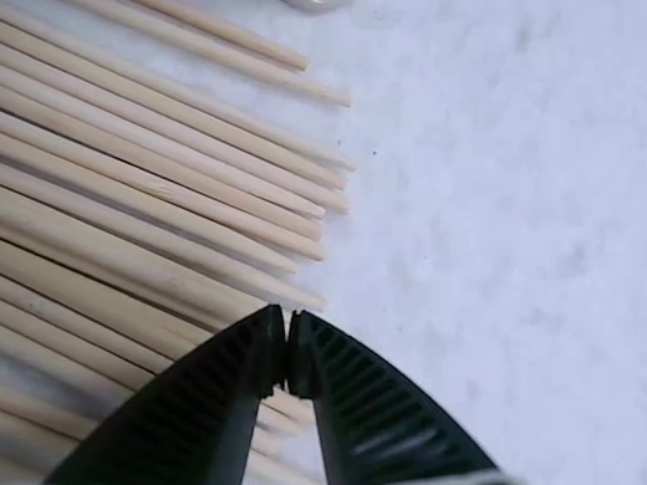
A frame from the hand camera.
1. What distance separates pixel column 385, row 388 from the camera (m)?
0.104
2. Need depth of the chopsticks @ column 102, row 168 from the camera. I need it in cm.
17.9
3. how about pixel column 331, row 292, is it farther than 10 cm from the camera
yes
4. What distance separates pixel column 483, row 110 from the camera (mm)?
225
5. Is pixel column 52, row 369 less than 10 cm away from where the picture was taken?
no
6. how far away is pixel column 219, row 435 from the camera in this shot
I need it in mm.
92
